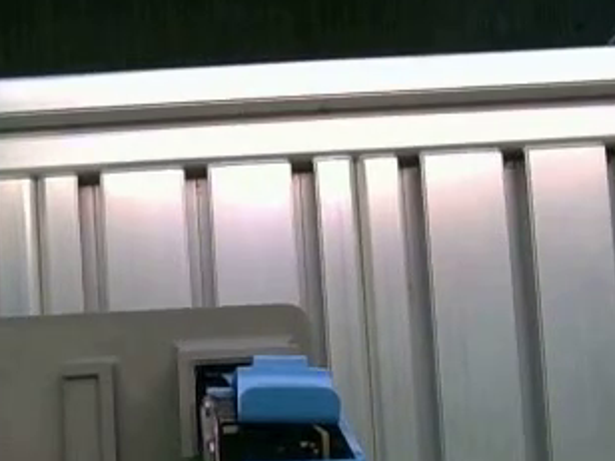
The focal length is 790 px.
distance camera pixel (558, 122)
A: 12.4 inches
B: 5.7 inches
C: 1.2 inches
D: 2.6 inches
A

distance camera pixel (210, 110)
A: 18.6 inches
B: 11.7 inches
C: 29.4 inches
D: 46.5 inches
B

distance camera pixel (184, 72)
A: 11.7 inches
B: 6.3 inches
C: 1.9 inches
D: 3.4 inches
A

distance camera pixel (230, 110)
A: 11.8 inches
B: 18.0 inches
A

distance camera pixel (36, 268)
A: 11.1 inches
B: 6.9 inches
A

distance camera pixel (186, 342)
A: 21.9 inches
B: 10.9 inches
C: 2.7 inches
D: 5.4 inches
B

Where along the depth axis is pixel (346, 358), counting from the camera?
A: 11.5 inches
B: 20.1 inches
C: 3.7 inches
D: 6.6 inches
A

